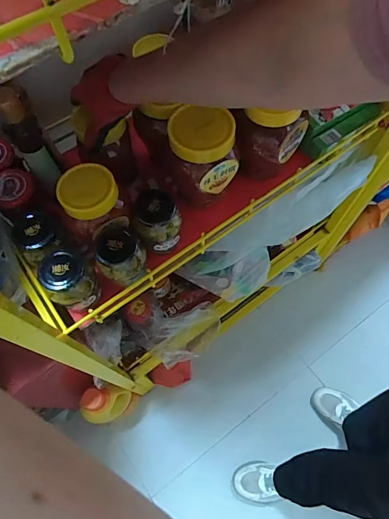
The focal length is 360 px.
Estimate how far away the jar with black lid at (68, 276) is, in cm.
50.0
